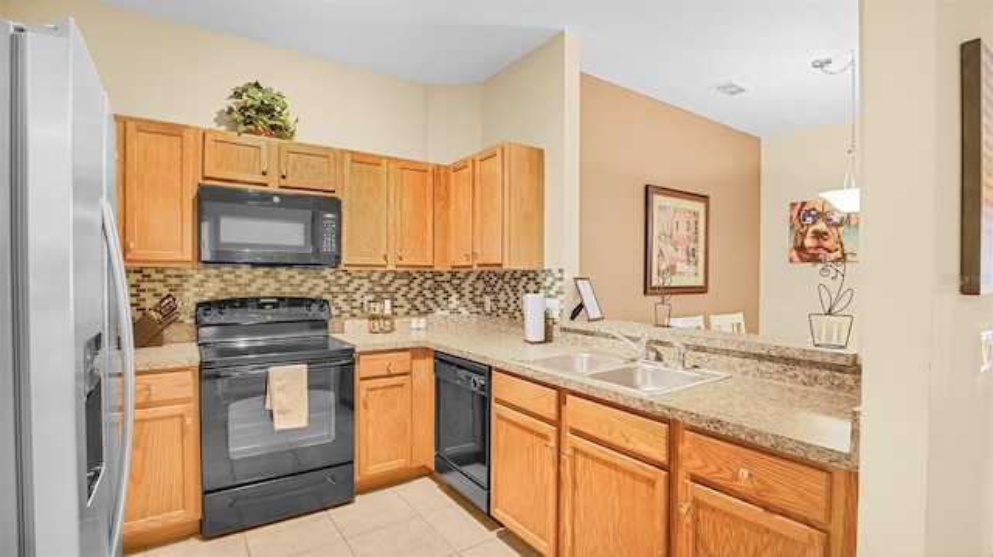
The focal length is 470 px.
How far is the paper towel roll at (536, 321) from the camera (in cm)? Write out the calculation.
Edges: (533, 292), (536, 343)
True size: about 30.7 cm
Size in the image = sqrt((536 - 533)^2 + (343 - 292)^2) = 51 px
Depth = focal length * true size / size in the image = 470 * 30.7 / 51 = 282.9 cm
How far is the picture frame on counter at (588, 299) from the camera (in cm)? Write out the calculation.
Edges: (579, 276), (595, 321)
True size: about 28.4 cm
Size in the image = sqrt((595 - 579)^2 + (321 - 276)^2) = 48 px
Depth = focal length * true size / size in the image = 470 * 28.4 / 48 = 278.1 cm
